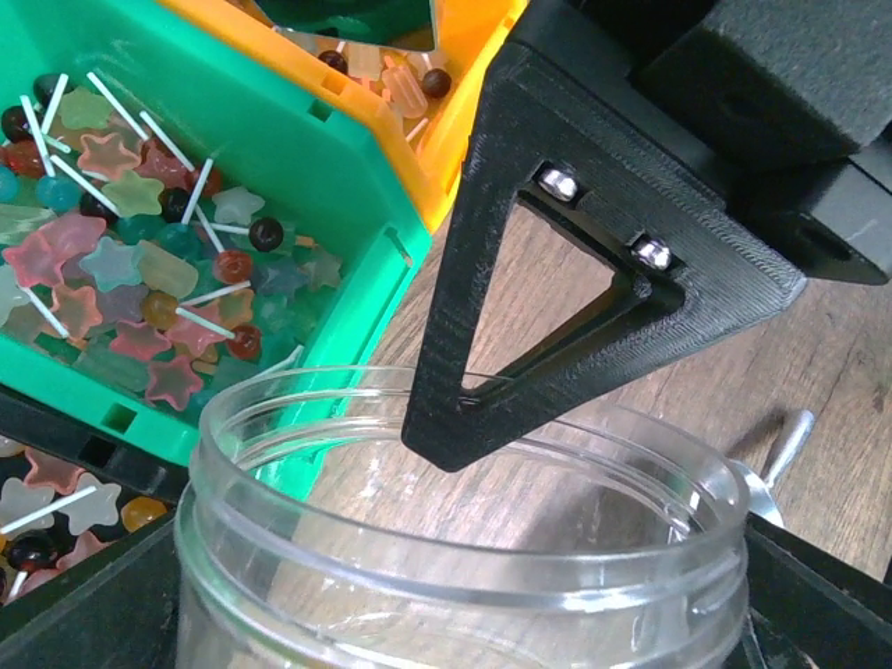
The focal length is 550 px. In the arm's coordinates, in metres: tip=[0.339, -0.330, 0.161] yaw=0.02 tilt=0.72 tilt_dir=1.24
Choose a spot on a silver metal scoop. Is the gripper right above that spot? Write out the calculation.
Silver metal scoop: at (790, 439)
Where the gripper would land: (356, 498)
Gap right in the image ≈ 0.225 m
Gap up in the image ≈ 0.025 m
Image right, in the arm's axes = (cos(yaw), sin(yaw)) = (cos(0.02), sin(0.02)) = (1.000, 0.020)
Image up, in the arm's axes = (-sin(yaw), cos(yaw)) = (-0.020, 1.000)
Move = gap right × image right + gap up × image up = 0.225 × (1.000, 0.020) + 0.025 × (-0.020, 1.000) = (0.225, 0.030) m
New position = tip + move = (0.339, -0.330) + (0.225, 0.030) = (0.564, -0.300) m
Length of the move = √(0.225² + 0.030²) = 0.227 m
Lined up (within 0.02 m)? 0.227 ≥ 0.02, so no
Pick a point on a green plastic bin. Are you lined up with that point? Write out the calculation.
Green plastic bin: at (273, 138)
Where the gripper would land: (356, 498)
Gap right in the image ≈ -0.040 m
Gap up in the image ≈ 0.128 m
Image right, in the arm's axes = (cos(yaw), sin(yaw)) = (cos(0.02), sin(0.02)) = (1.000, 0.020)
Image up, in the arm's axes = (-sin(yaw), cos(yaw)) = (-0.020, 1.000)
Move = gap right × image right + gap up × image up = -0.040 × (1.000, 0.020) + 0.128 × (-0.020, 1.000) = (-0.043, 0.127) m
New position = tip + move = (0.339, -0.330) + (-0.043, 0.127) = (0.296, -0.203) m
Length of the move = √((-0.043)² + 0.127²) = 0.134 m
Lined up (within 0.02 m)? 0.134 ≥ 0.02, so no
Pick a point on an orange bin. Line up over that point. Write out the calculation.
Orange bin: at (475, 27)
Where the gripper would land: (356, 498)
Gap right in the image ≈ 0.045 m
Gap up in the image ≈ 0.219 m
Image right, in the arm's axes = (cos(yaw), sin(yaw)) = (cos(0.02), sin(0.02)) = (1.000, 0.020)
Image up, in the arm's axes = (-sin(yaw), cos(yaw)) = (-0.020, 1.000)
Move = gap right × image right + gap up × image up = 0.045 × (1.000, 0.020) + 0.219 × (-0.020, 1.000) = (0.041, 0.220) m
New position = tip + move = (0.339, -0.330) + (0.041, 0.220) = (0.380, -0.110) m
Length of the move = √(0.041² + 0.220²) = 0.224 m
Lined up already (within 0.02 m)? 0.224 ≥ 0.02, so no
